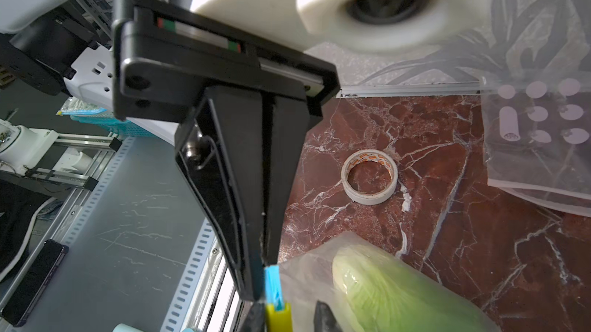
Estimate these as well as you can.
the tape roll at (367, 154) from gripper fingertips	39.6 cm
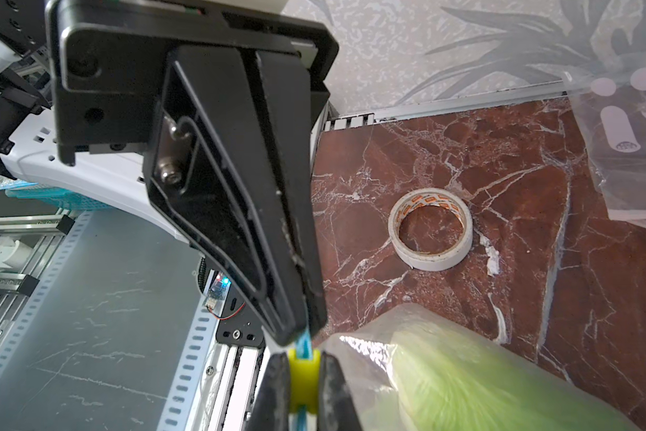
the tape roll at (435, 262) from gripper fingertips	33.7 cm
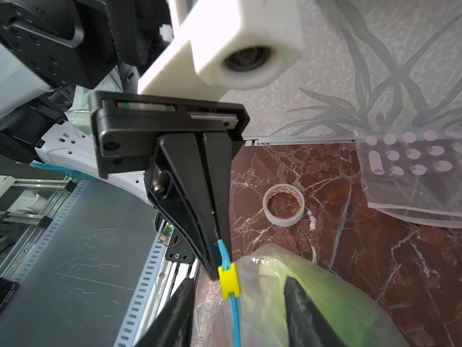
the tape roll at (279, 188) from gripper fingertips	39.2 cm
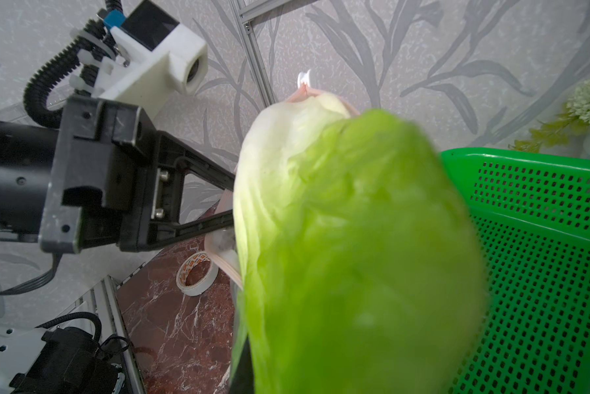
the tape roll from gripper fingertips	42.2 cm
